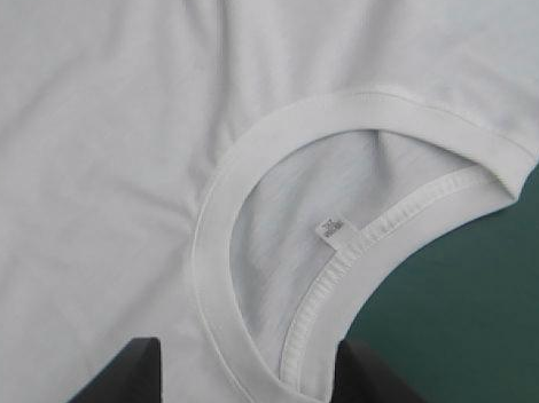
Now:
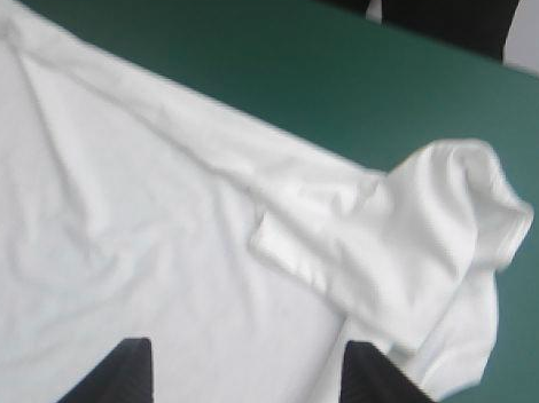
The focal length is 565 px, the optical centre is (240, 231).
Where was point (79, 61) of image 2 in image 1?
out of view
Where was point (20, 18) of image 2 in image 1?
out of view
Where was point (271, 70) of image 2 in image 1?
out of view
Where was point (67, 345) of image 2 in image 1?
[105, 35]
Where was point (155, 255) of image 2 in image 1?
out of view
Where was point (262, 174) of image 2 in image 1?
out of view
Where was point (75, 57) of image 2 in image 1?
out of view
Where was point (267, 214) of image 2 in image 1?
out of view
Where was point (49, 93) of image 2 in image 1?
out of view
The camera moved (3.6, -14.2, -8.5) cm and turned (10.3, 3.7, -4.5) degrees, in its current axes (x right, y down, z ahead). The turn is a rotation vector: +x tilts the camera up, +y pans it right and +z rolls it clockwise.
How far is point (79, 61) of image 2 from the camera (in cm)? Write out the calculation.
In image 1: out of view, so can't triangulate
Depth by eye ≈ 51.3 cm
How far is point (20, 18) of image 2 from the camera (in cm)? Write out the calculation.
In image 1: out of view, so can't triangulate
Depth by eye ≈ 53.2 cm
